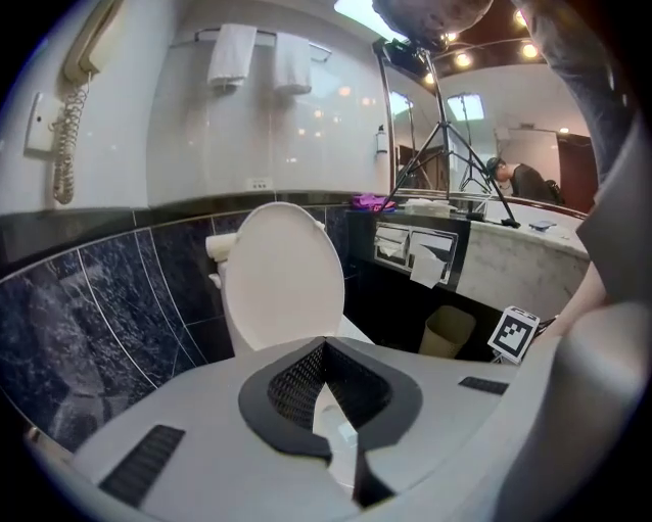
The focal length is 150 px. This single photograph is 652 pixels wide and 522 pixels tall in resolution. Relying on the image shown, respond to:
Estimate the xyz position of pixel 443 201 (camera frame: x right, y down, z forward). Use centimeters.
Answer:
(59.4, -29.9, 64.8)

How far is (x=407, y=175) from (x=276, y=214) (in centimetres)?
56.4

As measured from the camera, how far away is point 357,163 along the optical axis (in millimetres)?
697

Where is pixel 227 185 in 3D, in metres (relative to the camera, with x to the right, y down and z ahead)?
(-0.341, -0.263, 0.447)

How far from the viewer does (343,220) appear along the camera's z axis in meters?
0.75

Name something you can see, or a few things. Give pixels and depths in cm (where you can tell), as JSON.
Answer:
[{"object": "pale wall", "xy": [305, 134], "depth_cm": 52.7}, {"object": "coiled cord", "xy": [65, 153]}, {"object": "rail", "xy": [265, 32]}, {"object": "phone", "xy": [78, 61]}]

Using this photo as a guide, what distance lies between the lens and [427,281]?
1.535 ft

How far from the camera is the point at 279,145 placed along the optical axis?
0.49 meters

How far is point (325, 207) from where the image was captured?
0.68m

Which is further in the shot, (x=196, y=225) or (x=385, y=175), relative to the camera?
(x=385, y=175)

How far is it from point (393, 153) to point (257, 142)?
78.6 centimetres

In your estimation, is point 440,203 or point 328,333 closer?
point 328,333

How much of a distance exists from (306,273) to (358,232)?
14.90 inches

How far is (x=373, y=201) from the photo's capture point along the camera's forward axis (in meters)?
0.72

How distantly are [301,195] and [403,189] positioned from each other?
2.163 feet

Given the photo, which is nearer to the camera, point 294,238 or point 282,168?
point 294,238

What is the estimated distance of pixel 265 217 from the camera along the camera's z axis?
1.259 feet

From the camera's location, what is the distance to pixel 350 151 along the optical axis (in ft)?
2.15
